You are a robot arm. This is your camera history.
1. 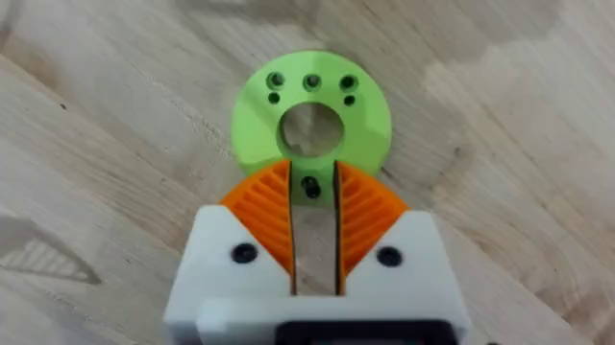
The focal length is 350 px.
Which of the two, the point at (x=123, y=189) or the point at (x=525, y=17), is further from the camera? point at (x=123, y=189)
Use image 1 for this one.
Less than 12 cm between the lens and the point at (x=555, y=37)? no
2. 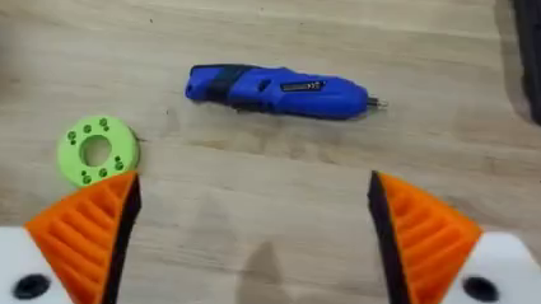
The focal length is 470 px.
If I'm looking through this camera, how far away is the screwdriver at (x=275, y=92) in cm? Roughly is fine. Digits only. 51
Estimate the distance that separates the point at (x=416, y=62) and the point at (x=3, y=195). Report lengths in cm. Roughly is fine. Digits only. 51
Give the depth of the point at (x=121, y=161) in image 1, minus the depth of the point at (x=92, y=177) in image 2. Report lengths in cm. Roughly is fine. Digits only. -29
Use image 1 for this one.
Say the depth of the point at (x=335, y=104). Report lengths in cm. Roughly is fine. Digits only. 20
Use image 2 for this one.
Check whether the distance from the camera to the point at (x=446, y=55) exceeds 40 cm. yes
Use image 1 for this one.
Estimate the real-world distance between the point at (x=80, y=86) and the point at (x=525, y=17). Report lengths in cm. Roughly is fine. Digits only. 25
